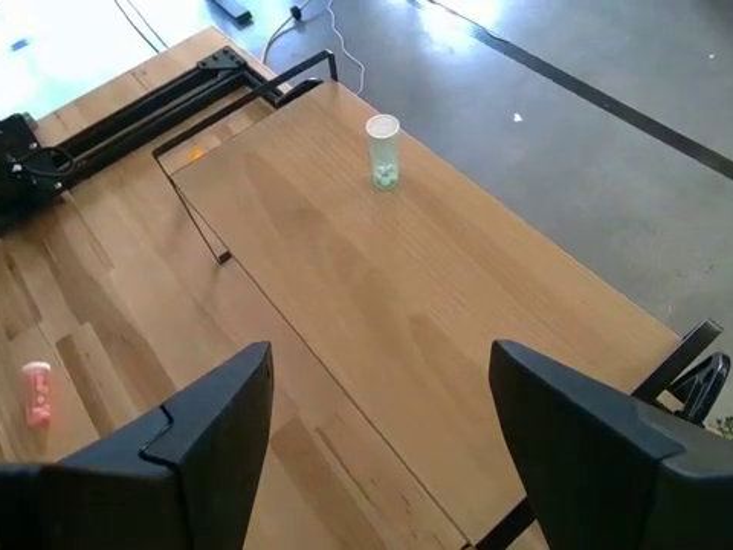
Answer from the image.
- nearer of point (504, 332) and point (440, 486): point (440, 486)
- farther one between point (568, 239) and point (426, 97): point (426, 97)
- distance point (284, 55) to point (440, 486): 2.19 m
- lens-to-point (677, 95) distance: 1.85 m
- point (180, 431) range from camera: 0.07 m
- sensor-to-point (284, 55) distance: 2.16 m
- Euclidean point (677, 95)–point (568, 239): 0.80 m
